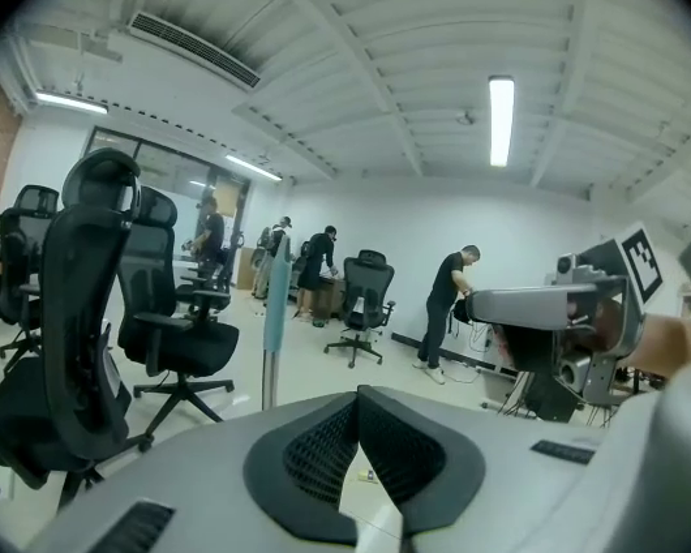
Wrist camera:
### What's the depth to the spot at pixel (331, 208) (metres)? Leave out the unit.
3.8

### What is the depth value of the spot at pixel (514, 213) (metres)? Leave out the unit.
2.2

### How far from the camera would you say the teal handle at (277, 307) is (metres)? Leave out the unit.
0.2

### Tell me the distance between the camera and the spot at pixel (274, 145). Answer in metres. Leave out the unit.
3.1

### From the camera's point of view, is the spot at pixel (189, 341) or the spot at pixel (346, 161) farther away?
spot at pixel (346, 161)

